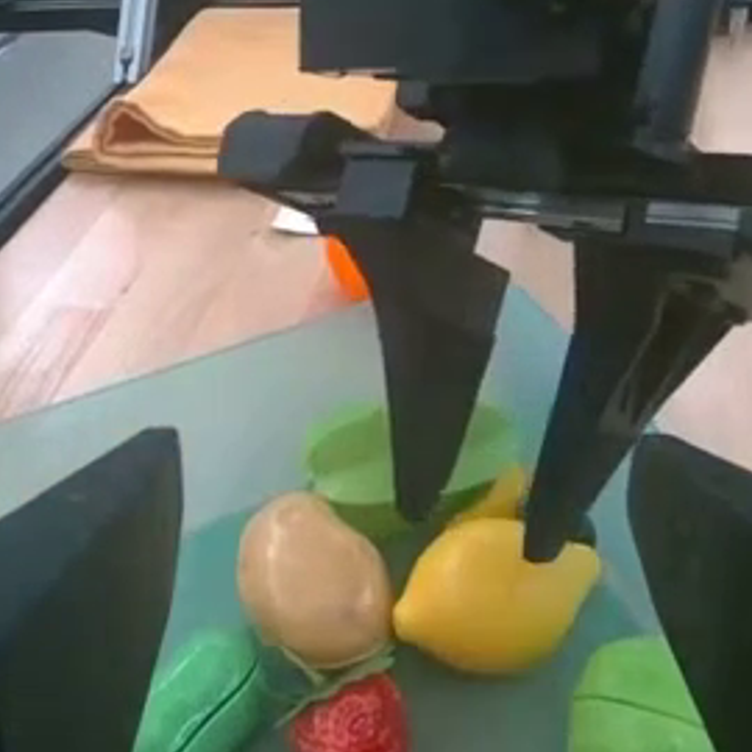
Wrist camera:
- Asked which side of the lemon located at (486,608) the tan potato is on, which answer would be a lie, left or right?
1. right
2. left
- 1
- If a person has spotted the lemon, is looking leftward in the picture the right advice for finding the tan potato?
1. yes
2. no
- 1
